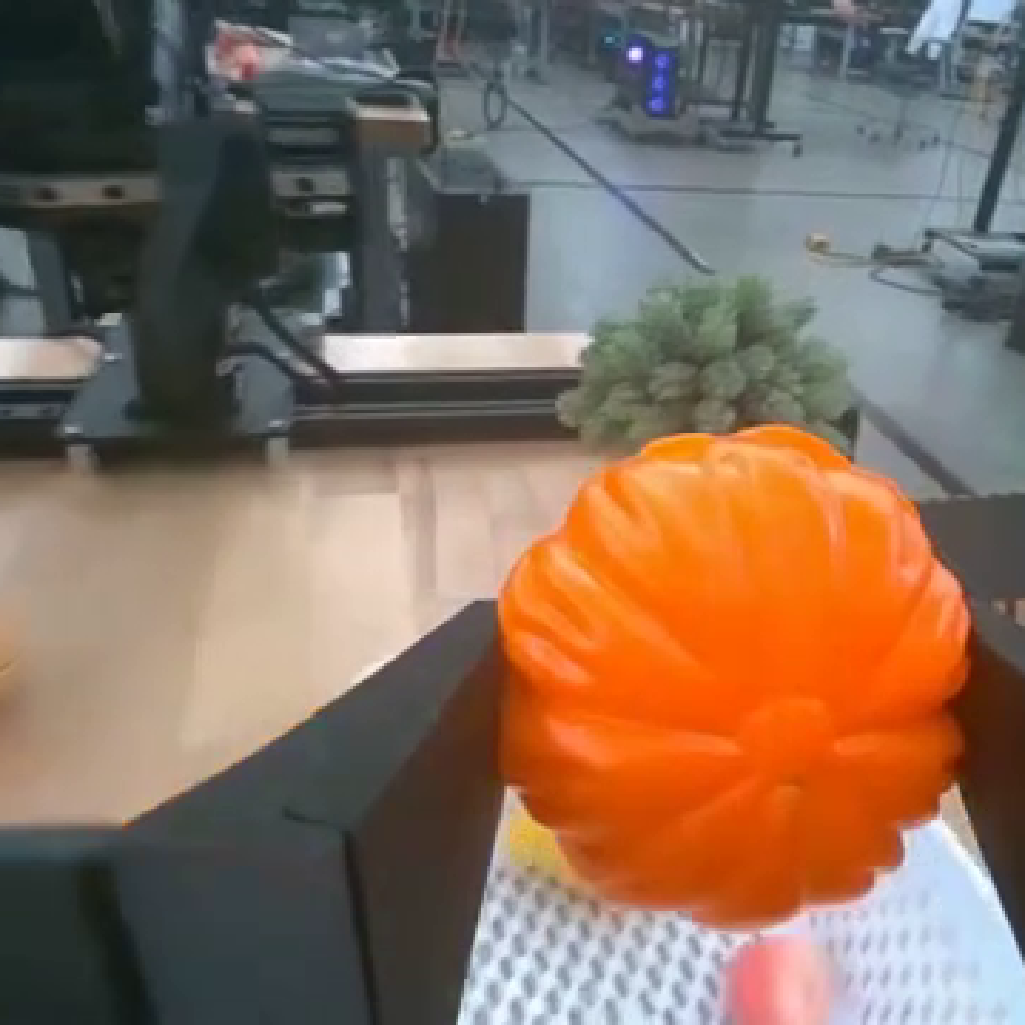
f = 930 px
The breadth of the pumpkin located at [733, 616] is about 45 millimeters.
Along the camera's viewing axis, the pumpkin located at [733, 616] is 90 millimeters out.
